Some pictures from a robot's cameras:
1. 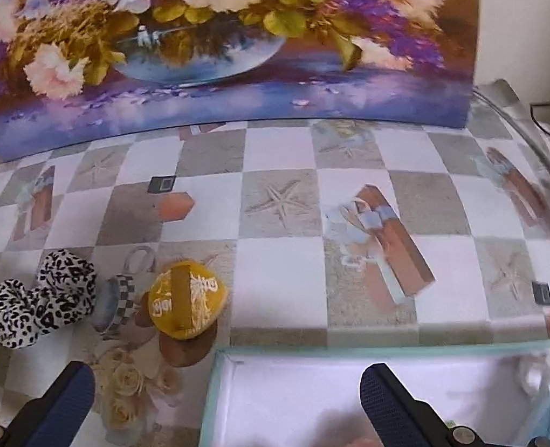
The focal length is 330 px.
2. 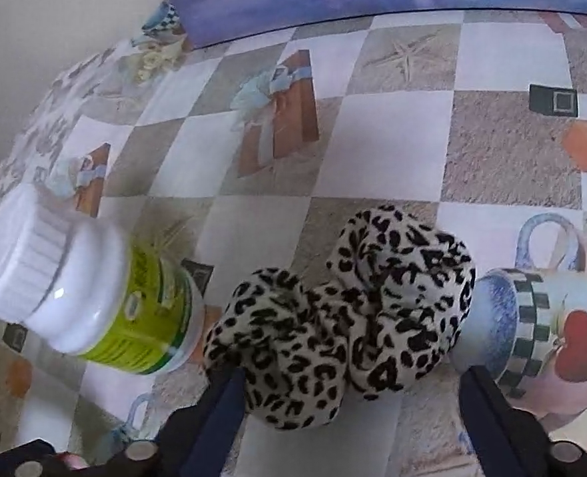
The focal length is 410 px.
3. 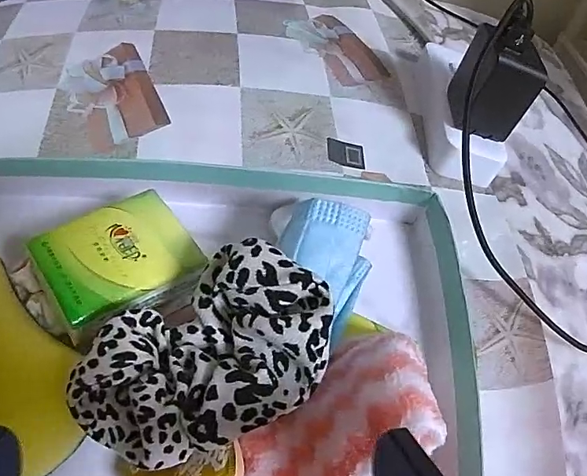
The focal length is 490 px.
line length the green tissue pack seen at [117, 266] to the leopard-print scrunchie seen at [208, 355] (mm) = 56
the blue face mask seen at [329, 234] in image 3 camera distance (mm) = 205
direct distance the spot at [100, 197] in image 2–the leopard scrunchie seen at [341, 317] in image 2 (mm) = 238
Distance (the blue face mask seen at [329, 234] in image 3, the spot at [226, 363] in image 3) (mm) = 79
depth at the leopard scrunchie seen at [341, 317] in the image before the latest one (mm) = 127
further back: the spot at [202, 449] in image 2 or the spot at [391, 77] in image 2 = spot at [391, 77] in image 2
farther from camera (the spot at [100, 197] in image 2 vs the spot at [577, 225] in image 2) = spot at [100, 197] in image 2
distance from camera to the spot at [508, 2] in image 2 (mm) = 200
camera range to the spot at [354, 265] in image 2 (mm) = 142
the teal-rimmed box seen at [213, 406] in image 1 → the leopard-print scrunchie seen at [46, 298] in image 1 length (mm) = 148
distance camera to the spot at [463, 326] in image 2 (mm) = 140
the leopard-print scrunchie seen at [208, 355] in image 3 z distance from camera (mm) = 155
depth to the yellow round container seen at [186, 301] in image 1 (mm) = 199
